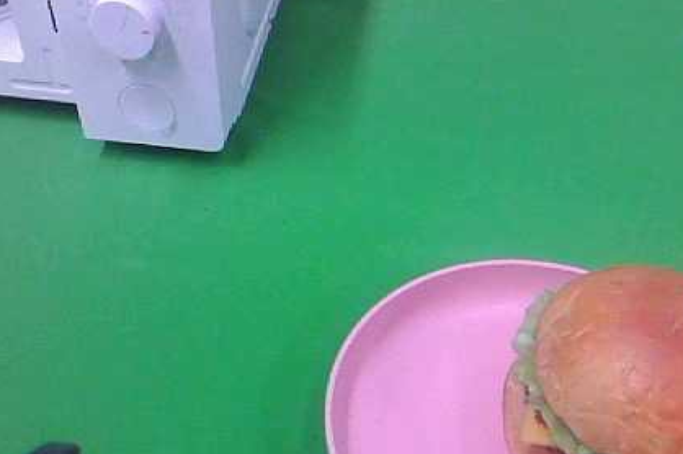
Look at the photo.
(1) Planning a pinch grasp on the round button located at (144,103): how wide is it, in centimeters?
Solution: Around 3.4cm.
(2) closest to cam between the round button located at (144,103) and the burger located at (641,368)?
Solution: The burger.
